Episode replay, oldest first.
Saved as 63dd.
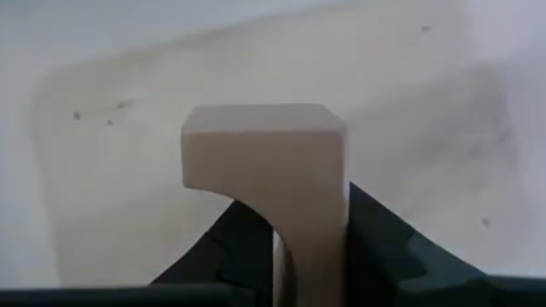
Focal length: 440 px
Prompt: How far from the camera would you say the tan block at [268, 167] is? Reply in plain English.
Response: By my estimate, the tan block at [268, 167] is 3 inches from the camera.

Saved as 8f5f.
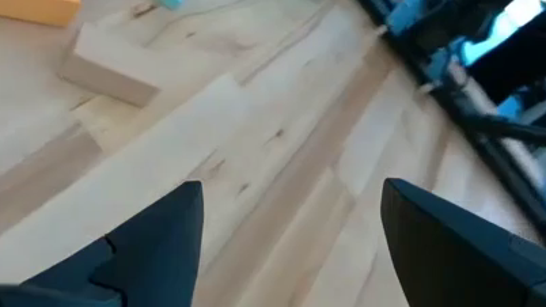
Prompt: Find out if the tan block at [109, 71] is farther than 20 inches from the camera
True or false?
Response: False.

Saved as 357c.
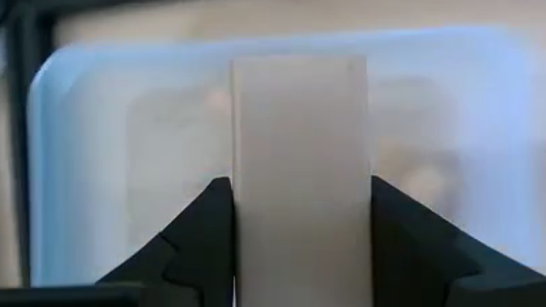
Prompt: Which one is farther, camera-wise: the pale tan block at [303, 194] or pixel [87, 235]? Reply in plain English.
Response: Of the pale tan block at [303, 194] and pixel [87, 235], the one farther from the camera is pixel [87, 235].

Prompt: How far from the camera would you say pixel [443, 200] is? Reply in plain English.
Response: By my estimate, pixel [443, 200] is 9 inches from the camera.

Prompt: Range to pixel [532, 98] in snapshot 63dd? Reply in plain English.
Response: Seen from the camera, pixel [532, 98] in snapshot 63dd lies at a depth of 7 inches.

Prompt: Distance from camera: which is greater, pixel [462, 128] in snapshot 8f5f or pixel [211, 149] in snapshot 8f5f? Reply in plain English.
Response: Of pixel [462, 128] in snapshot 8f5f and pixel [211, 149] in snapshot 8f5f, the one farther from the camera is pixel [462, 128] in snapshot 8f5f.

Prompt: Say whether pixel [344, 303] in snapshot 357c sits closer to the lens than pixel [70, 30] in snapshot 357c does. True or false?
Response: True.

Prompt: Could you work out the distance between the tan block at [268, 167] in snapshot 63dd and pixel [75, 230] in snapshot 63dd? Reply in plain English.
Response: The distance from the tan block at [268, 167] in snapshot 63dd to pixel [75, 230] in snapshot 63dd is 4 inches.

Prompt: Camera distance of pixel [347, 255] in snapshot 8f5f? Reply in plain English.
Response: Looking through the camera, pixel [347, 255] in snapshot 8f5f is about 16 inches away.

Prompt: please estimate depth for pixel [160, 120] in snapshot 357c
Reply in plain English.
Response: The camera's distance to pixel [160, 120] in snapshot 357c comes out to 9 inches.

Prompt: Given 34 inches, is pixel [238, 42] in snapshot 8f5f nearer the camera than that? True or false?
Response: True.

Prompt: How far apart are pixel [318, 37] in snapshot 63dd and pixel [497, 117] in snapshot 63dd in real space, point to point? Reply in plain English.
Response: Pixel [497, 117] in snapshot 63dd lies at a distance from pixel [318, 37] in snapshot 63dd of about 3 inches.

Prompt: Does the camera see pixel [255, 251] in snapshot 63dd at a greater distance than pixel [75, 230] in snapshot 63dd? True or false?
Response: False.

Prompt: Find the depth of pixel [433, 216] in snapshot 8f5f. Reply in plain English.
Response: Pixel [433, 216] in snapshot 8f5f has a depth from the camera of 3 inches.

